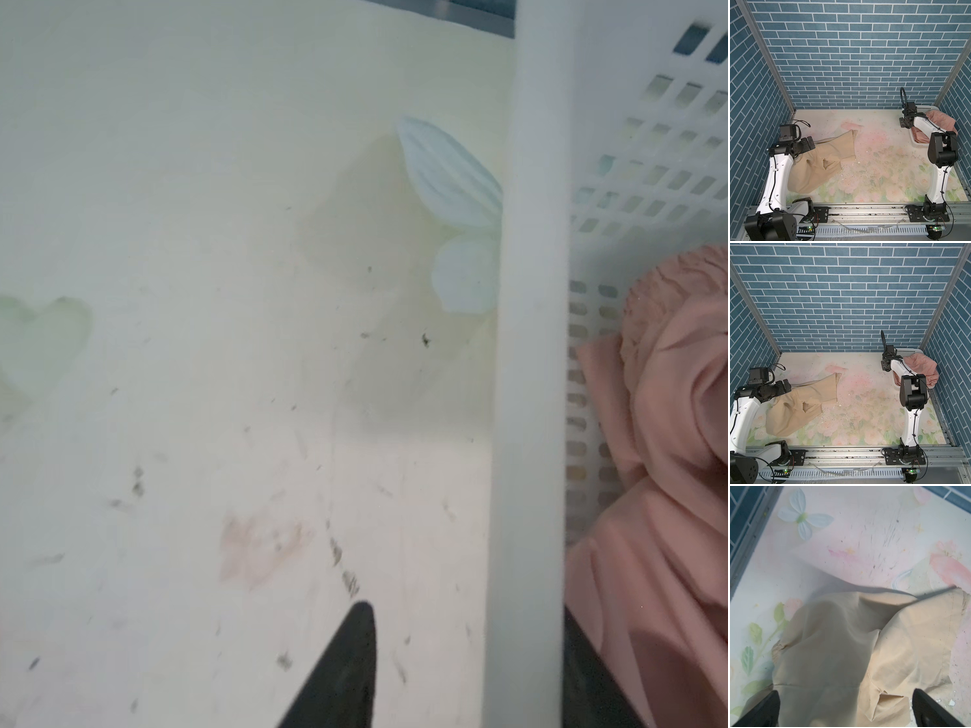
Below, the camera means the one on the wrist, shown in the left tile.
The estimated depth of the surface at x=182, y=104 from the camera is 190mm.
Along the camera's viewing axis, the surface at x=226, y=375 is 176mm out.
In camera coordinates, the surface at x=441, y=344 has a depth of 181mm.
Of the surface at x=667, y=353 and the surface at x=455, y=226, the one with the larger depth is the surface at x=455, y=226.
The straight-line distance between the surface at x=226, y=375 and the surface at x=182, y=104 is 102mm.
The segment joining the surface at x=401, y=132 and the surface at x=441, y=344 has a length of 89mm.
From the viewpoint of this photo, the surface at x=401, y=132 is 193mm away.
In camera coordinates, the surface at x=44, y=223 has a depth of 181mm.
